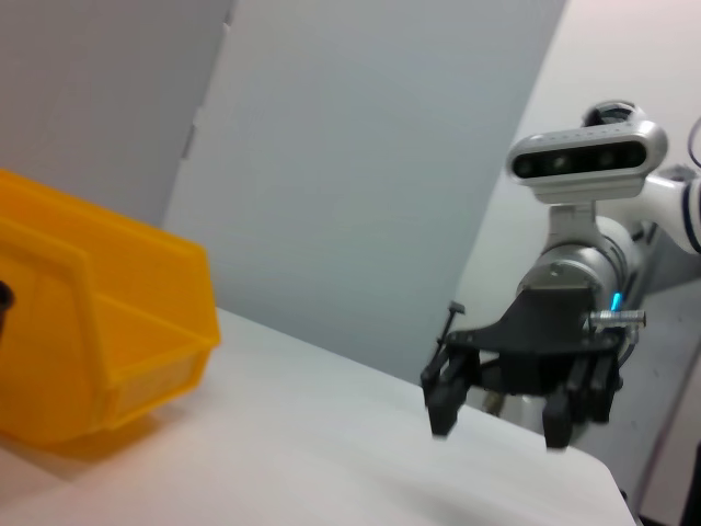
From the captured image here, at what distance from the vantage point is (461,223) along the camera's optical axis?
0.852 metres

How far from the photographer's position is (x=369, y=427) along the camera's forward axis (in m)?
0.588

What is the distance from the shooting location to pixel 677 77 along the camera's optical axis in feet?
7.620

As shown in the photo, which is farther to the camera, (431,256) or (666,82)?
(666,82)

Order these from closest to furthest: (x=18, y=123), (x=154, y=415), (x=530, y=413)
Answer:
(x=154, y=415)
(x=18, y=123)
(x=530, y=413)

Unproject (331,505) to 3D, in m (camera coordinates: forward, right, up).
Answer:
(0.429, -0.007, -0.154)

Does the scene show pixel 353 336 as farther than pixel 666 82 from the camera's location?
No

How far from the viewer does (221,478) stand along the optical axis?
1.370 ft

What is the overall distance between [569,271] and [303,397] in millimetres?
267

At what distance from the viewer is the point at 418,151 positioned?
2.742 ft

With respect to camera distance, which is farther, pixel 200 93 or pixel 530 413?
pixel 530 413

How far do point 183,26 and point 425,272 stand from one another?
409 mm

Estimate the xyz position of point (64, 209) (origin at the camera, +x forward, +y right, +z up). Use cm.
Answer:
(49.7, -20.6, 4.1)

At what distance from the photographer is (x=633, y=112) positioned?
1.917 m

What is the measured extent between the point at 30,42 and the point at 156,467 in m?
0.350

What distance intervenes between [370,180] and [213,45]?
250 millimetres

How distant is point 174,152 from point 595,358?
1.921ft

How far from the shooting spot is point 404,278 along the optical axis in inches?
33.97

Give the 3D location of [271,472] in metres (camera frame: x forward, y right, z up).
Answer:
(0.446, -0.048, -0.138)

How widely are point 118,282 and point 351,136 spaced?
0.427m

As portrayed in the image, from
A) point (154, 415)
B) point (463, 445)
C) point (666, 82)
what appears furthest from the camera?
point (666, 82)

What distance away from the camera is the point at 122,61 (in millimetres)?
652

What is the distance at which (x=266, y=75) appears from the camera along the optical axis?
0.830 m
